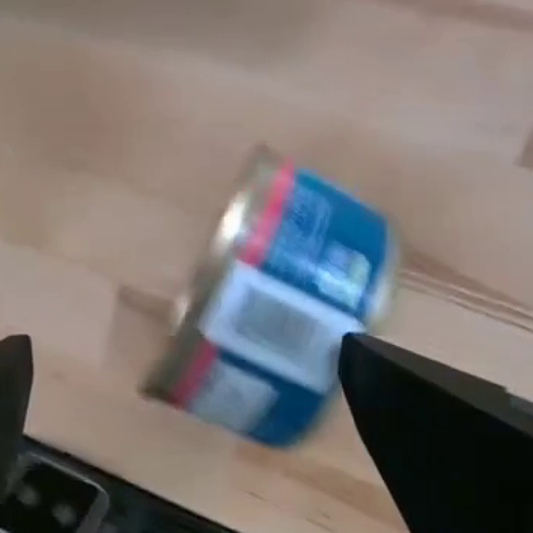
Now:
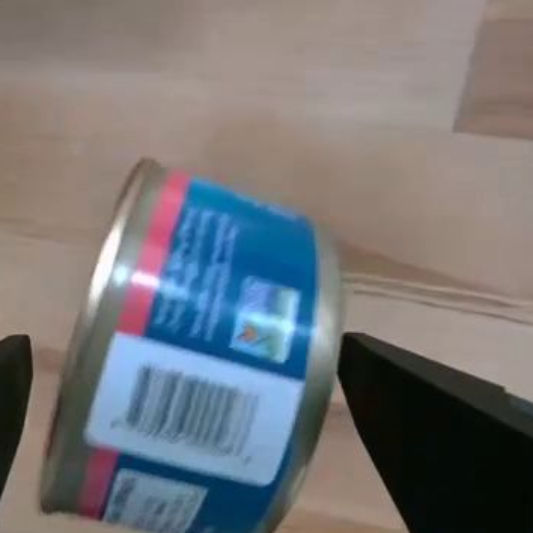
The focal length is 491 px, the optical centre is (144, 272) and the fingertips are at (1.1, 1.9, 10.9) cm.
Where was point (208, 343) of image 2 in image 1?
[304, 285]
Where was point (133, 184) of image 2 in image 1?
[254, 163]
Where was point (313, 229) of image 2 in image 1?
[386, 223]
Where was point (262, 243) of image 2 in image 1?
[349, 224]
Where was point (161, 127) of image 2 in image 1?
[268, 122]
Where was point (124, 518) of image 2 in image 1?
[210, 401]
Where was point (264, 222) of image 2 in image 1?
[351, 209]
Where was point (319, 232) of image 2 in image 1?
[390, 226]
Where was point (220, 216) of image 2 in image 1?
[320, 199]
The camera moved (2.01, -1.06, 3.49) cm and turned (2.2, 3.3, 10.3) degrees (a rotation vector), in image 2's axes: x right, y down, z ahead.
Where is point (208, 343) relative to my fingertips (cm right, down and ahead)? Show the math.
Match in image 1: (304, 285)
Lens distortion: small
Corrected for the turn = (304, 285) rotated by (-2.2, -3.3, -10.3) degrees = (275, 278)
Disparity in x = 275 - 208 = 67 px
Pixels from centre = 275 - 144 = 131 px
Depth = (focal length · move right - pixels from centre · move ahead) / disparity = (491 · 2.01 - 131 · 3.49) / 67 = (986.91 - 457.19) / 67 = 529.72 / 67 = 7.9 cm
Right of the camera = (x - centre x) · depth / focal length = (208 - 144) · 7.9 / 491 = 1.0 cm
Down from the camera = (y - centre y) · depth / focal length = (343 - 272) · 7.9 / 491 = 1.1 cm
Offset = (right, down, depth) - fingertips = (1.0, 1.1, 7.9) - (1.1, 1.9, 10.9) = (-0.1, -0.8, -3.0) cm
Between the fingers? maybe
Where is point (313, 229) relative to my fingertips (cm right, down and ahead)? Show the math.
Match in image 1: (386, 223)
Lens distortion: small
Corrected for the turn = (386, 223) rotated by (-2.2, -3.3, -10.3) degrees = (340, 204)
Disparity in x = 340 - 313 = 27 px
Pixels from centre = 340 - 144 = 196 px
Depth = (focal length · move right - pixels from centre · move ahead) / disparity = (491 · 2.01 - 196 · 3.49) / 27 = (986.91 - 684.04) / 27 = 302.87 / 27 = 11.2 cm
Right of the camera = (x - centre x) · depth / focal length = (313 - 144) · 11.2 / 491 = 3.9 cm
Down from the camera = (y - centre y) · depth / focal length = (229 - 272) · 11.2 / 491 = -1.0 cm
Offset = (right, down, depth) - fingertips = (3.9, -1.0, 11.2) - (1.1, 1.9, 10.9) = (2.8, -2.9, 0.3) cm
Between the fingers? no
